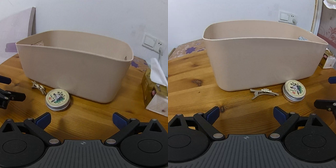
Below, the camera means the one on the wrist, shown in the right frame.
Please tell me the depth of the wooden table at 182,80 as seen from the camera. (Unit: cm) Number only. 22.5
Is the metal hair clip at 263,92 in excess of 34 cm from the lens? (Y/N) N
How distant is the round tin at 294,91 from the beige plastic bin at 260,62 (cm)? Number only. 10.0
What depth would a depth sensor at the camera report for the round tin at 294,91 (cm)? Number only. 19.2
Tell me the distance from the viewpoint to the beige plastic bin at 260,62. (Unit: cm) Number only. 15.2
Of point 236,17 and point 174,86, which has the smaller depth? point 174,86
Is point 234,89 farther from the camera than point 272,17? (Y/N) N
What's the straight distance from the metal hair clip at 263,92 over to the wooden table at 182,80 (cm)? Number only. 22.7
